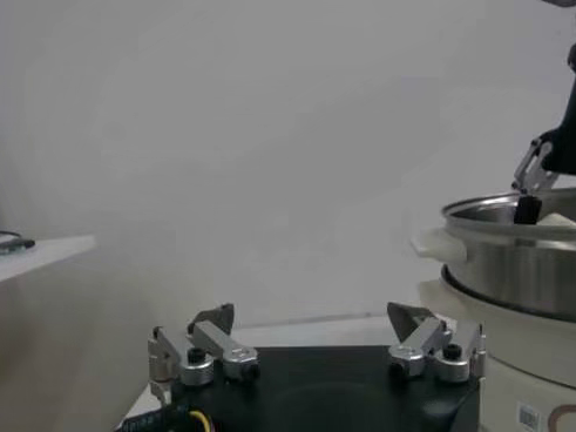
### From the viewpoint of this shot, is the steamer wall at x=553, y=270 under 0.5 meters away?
Yes.

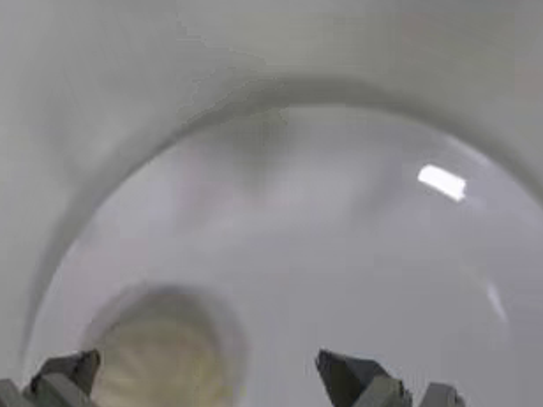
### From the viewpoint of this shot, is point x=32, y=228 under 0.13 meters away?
No.

